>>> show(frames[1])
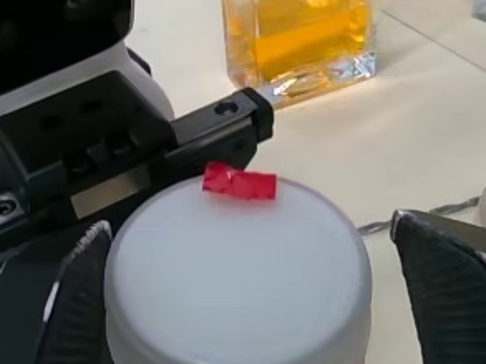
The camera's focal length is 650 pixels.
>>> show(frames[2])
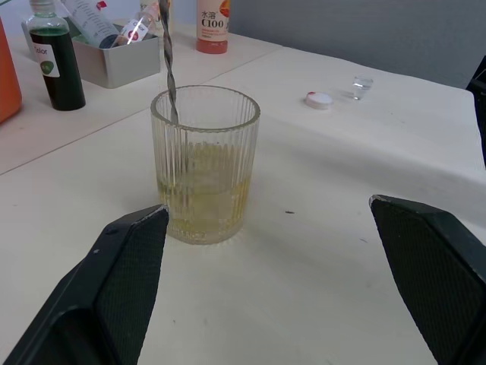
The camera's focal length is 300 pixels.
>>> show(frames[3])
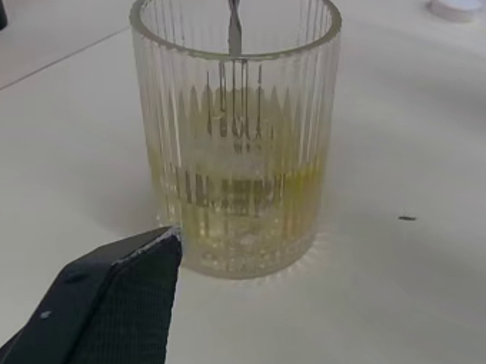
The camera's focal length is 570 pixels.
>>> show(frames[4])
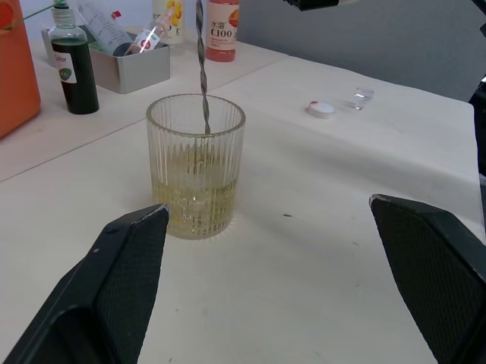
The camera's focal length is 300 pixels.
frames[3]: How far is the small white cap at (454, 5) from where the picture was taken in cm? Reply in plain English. Close to 41.3 cm.
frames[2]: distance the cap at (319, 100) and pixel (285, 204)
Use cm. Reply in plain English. Estimated: 23.3 cm.
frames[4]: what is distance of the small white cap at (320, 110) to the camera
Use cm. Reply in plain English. It's 45.4 cm away.
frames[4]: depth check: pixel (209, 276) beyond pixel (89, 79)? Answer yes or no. No
